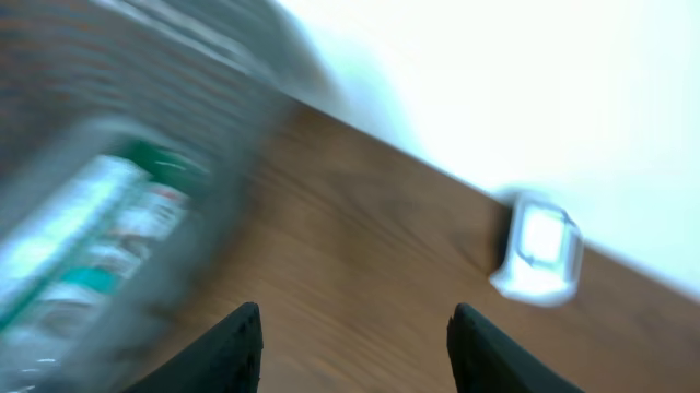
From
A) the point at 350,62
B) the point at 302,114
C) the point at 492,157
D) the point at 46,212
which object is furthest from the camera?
the point at 302,114

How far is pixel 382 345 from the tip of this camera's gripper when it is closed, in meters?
0.384

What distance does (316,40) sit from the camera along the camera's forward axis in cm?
46.8

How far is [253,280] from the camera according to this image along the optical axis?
0.442 m

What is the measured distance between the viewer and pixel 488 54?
393mm

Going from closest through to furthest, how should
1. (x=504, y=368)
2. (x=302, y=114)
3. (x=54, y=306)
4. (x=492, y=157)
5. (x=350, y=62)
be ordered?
(x=504, y=368), (x=54, y=306), (x=350, y=62), (x=492, y=157), (x=302, y=114)

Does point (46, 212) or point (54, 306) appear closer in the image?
point (54, 306)

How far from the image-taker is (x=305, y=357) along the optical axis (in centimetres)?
41.9

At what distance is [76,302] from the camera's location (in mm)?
351

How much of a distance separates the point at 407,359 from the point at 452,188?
0.881 feet

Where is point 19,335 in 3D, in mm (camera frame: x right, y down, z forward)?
(-313, 130, 330)

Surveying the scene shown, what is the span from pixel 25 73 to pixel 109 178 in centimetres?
12.5

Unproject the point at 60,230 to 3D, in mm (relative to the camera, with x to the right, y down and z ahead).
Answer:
(-311, 36, 374)

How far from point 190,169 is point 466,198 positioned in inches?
15.94

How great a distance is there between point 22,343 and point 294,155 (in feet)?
1.178

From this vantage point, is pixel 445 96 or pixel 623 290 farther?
pixel 623 290

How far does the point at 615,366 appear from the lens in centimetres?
50.6

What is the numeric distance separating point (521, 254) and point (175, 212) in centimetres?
43.6

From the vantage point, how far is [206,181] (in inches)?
16.97

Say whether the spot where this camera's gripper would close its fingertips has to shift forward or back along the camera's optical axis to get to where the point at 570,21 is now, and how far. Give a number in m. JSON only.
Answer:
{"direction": "forward", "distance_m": 0.239}

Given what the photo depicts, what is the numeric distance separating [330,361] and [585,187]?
42.0 cm

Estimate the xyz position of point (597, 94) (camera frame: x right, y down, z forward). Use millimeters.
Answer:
(266, -112, 382)

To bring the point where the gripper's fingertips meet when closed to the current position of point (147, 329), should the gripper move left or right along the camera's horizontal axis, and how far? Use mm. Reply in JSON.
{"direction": "left", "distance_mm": 209}

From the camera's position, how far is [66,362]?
0.330 metres

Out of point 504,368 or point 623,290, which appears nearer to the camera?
point 504,368

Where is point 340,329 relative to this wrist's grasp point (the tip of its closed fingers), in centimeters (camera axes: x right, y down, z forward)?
(-1.4, 13.1, 34.6)

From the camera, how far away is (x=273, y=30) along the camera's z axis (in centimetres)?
46.9
